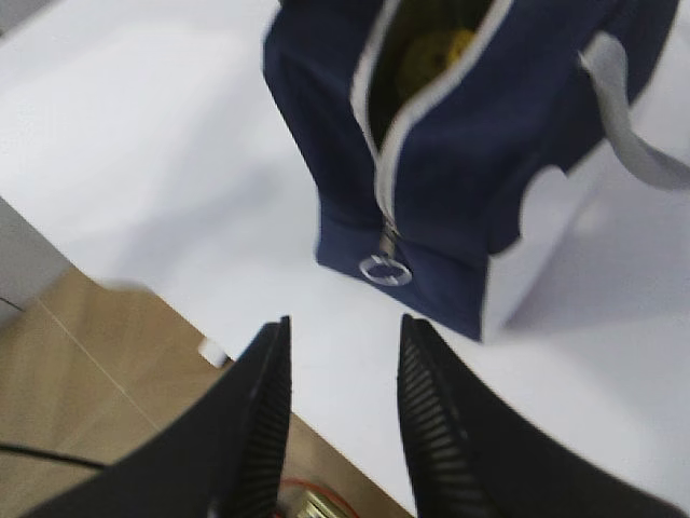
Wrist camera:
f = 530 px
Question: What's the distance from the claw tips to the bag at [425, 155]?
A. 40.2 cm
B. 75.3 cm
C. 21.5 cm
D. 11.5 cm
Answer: D.

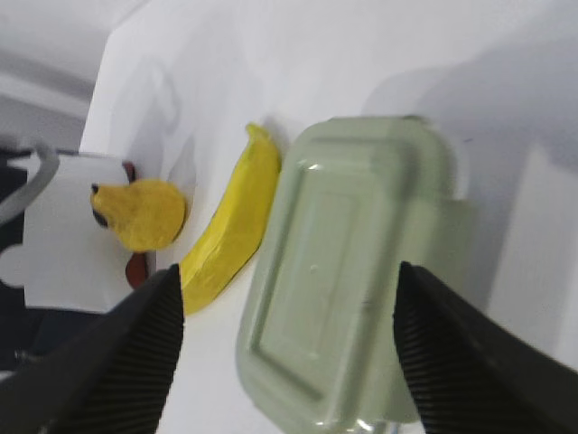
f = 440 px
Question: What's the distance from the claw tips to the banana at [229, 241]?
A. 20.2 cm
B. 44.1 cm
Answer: A.

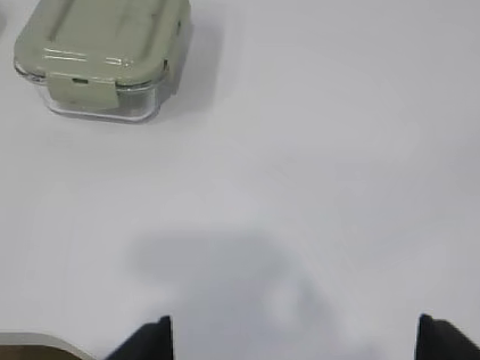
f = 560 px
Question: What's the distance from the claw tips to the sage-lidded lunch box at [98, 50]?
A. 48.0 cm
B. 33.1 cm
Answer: B.

